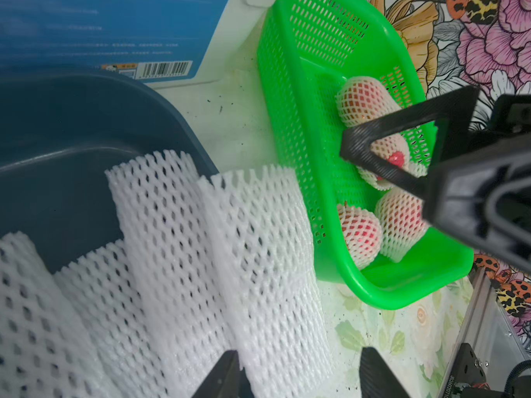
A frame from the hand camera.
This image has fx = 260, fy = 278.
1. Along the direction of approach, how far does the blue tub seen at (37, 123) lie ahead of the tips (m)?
0.110
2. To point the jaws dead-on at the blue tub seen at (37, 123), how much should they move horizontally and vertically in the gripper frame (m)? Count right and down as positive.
[-0.167, -0.062]
